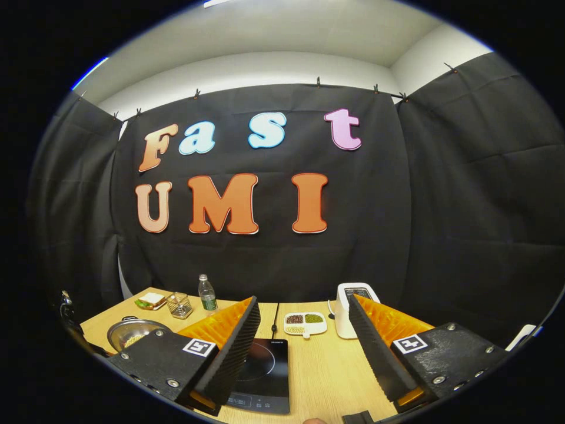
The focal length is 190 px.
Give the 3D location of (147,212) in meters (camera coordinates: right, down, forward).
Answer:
(-0.774, 0.000, 0.877)

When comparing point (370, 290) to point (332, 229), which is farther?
point (332, 229)

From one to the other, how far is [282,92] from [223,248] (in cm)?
102.7

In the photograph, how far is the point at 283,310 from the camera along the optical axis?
0.68 m

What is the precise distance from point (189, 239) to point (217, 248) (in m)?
0.17

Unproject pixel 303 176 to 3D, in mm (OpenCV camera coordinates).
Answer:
(98, -185, 863)

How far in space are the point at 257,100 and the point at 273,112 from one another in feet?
0.51

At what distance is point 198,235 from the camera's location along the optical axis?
0.88 meters

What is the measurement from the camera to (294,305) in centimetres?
72.5

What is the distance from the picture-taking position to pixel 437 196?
0.67m

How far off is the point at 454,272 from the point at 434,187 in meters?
0.47

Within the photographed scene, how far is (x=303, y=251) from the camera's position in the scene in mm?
842

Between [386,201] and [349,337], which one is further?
[386,201]

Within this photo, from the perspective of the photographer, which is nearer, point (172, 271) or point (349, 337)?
point (349, 337)

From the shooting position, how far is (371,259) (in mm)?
816

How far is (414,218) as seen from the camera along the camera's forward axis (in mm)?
809

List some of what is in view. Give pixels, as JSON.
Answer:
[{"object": "cooktop", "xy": [262, 374]}, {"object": "pot", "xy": [129, 334]}]

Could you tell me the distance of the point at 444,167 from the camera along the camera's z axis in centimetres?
62.3
